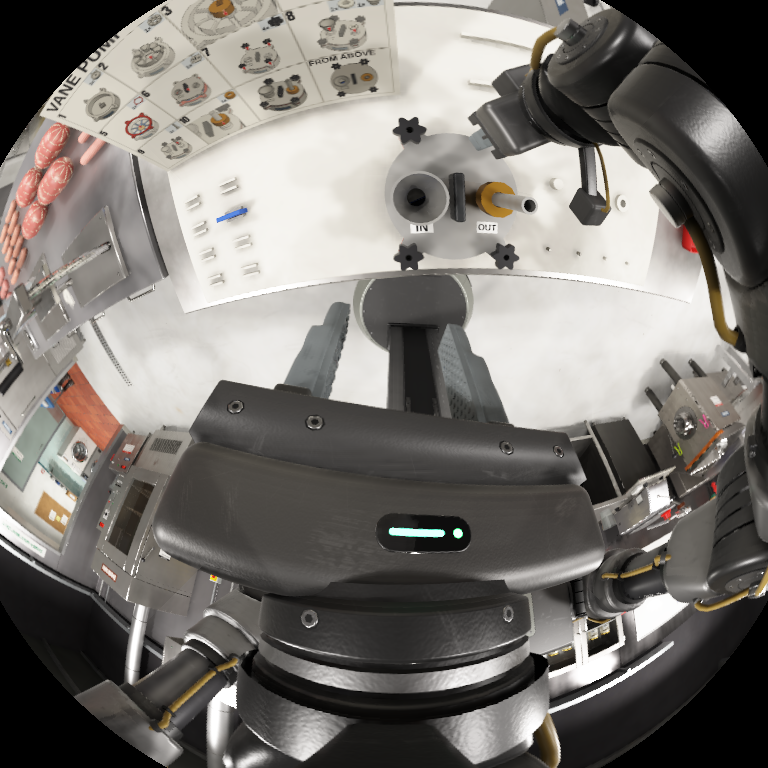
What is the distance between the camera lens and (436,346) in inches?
40.95

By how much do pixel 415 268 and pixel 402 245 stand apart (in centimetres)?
3.6

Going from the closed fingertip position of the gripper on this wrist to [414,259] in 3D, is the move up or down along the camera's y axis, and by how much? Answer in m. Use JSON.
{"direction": "up", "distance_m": 0.128}

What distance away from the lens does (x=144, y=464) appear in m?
1.816

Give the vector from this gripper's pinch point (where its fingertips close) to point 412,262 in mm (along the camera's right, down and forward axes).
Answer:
(30, -125, 169)

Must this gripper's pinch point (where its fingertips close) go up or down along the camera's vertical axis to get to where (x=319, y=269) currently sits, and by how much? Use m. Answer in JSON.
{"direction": "up", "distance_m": 0.163}

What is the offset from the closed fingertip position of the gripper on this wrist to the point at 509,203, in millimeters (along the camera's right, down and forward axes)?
(121, -152, 58)

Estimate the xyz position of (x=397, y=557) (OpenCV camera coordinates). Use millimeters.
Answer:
(2, 31, 40)

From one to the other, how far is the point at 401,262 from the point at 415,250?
0.024 m

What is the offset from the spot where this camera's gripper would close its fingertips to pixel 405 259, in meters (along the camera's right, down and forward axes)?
(0.020, -0.128, 0.166)

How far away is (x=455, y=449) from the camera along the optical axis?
6.2 cm

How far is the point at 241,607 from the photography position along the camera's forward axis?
0.207 meters

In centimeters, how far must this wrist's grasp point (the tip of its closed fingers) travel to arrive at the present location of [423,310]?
101.2

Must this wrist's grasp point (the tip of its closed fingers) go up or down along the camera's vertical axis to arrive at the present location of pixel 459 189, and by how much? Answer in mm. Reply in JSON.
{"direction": "up", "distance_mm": 193}

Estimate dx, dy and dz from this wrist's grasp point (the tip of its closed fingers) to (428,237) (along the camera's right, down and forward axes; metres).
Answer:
(0.052, -0.164, 0.166)

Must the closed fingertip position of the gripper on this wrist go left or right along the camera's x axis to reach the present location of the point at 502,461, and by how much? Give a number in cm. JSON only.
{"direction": "right", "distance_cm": 2.3}

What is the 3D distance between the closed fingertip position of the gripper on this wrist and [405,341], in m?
0.924

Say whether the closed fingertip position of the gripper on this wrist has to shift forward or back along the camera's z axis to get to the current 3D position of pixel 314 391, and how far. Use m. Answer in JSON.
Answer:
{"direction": "back", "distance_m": 0.063}

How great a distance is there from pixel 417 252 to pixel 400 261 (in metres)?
0.025

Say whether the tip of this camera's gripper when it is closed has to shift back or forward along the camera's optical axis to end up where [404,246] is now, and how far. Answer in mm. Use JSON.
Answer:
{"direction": "forward", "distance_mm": 155}
